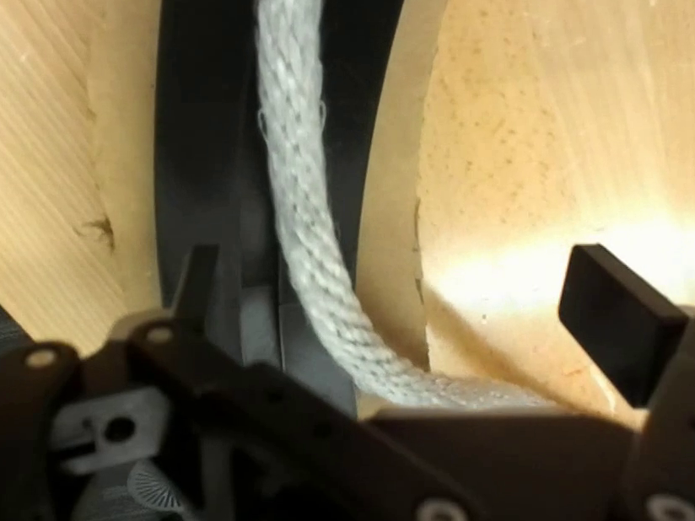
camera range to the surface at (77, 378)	10 centimeters
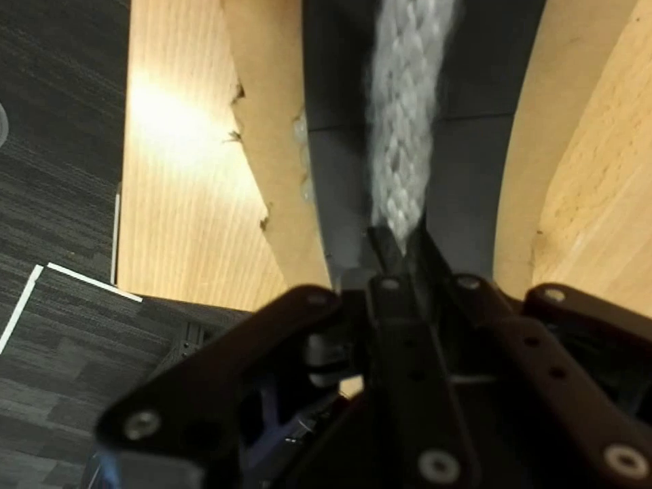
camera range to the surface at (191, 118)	21 centimeters
